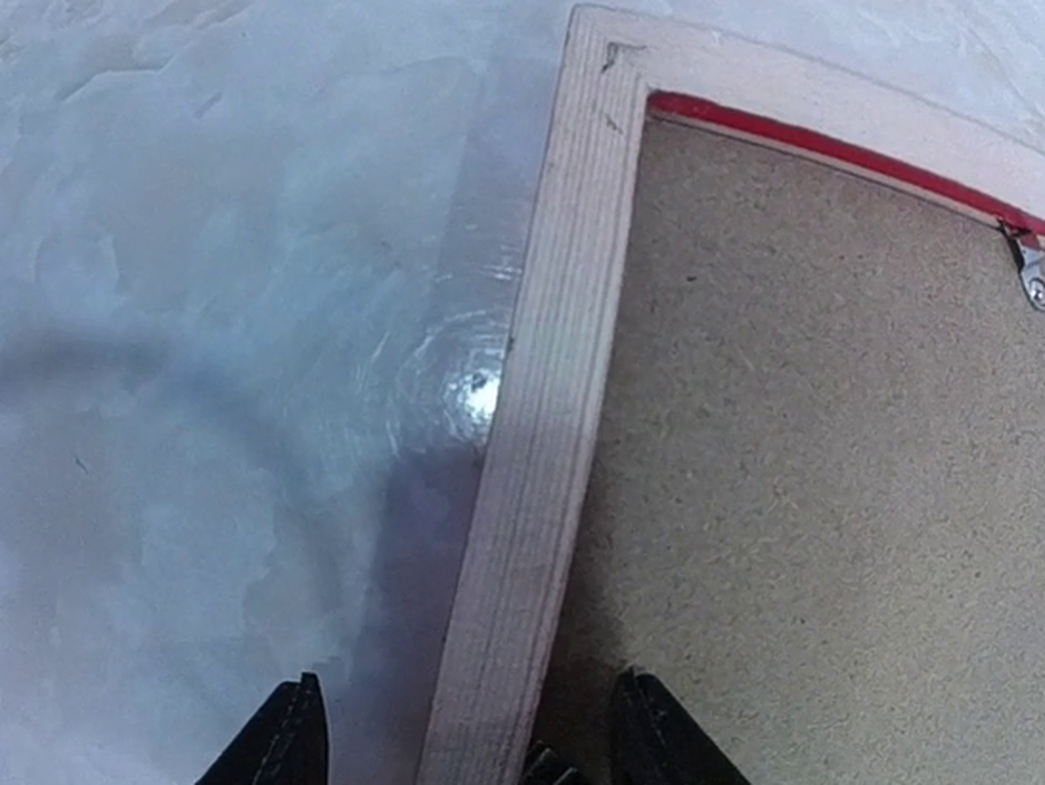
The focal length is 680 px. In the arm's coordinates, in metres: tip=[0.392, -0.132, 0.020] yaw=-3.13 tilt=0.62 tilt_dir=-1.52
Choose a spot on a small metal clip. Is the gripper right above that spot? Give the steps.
Small metal clip: at (555, 782)
Where the gripper would land: (466, 690)
Offset right in the picture ≈ 0.016 m
Offset up in the picture ≈ -0.019 m
Picture right, in the arm's axes = (cos(yaw), sin(yaw)) = (cos(-3.13), sin(-3.13)) = (-1.000, -0.012)
Picture up, in the arm's axes = (-sin(yaw), cos(yaw)) = (0.012, -1.000)
Move = offset right × picture right + offset up × picture up = 0.016 × (-1.000, -0.012) + (-0.019) × (0.012, -1.000) = (-0.016, 0.019) m
Target = tip + move = (0.392, -0.132) + (-0.016, 0.019) = (0.376, -0.113) m
Length of the move = √((-0.016)² + 0.019²) = 0.025 m
Lined up (within 0.02 m)? 0.025 ≥ 0.02, so no
